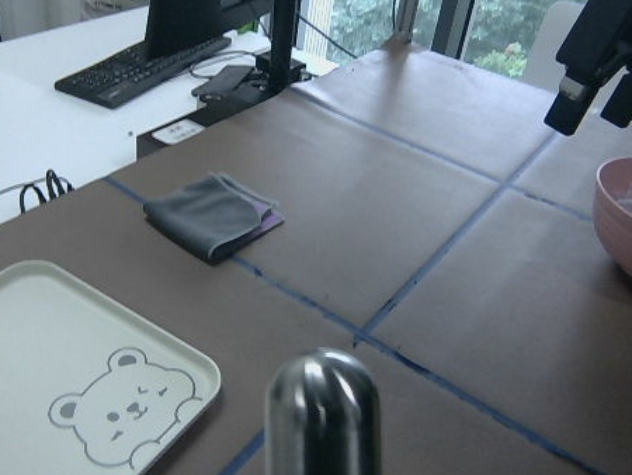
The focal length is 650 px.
Input: Give me the depth of the spot at pixel (353, 315). Use cm. Roughly is fine. Leave out the unit.
Output: 69
Input: I'm trying to figure out how much farther back the spot at pixel (240, 3) is than the spot at pixel (27, 420). Any idea, in cm? Roughly is fine. Leave out the unit.
Output: 68
Input: Could you tell me how far apart the spot at pixel (353, 315) and the spot at pixel (16, 221) really are, in cm? Roughly is fine. Leave out the unit.
Output: 40
Input: Could you estimate how far the spot at pixel (54, 311) is from the camera, in cm? Roughly is fine. Leave out the unit.
Output: 63
Input: How far off is the spot at pixel (624, 377) from the spot at pixel (27, 420), in cm? Roughly is fine. Leave out the unit.
Output: 56
